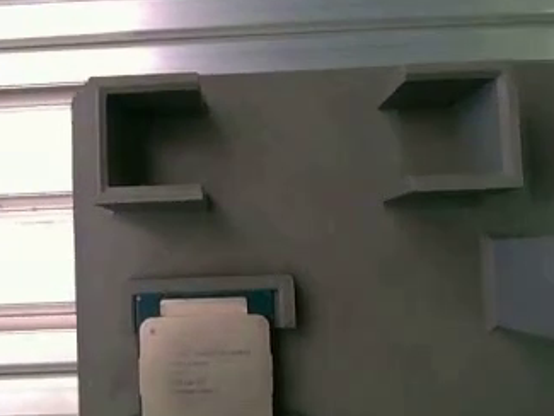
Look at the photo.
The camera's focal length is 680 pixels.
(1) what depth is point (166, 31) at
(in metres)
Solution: About 0.246 metres
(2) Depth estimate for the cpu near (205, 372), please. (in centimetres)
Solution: About 21.7 centimetres
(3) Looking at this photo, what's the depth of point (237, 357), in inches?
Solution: About 8.6 inches
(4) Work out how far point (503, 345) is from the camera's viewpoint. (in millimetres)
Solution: About 241 millimetres
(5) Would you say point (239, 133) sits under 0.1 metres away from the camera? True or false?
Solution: False
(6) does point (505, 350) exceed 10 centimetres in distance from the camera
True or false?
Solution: True
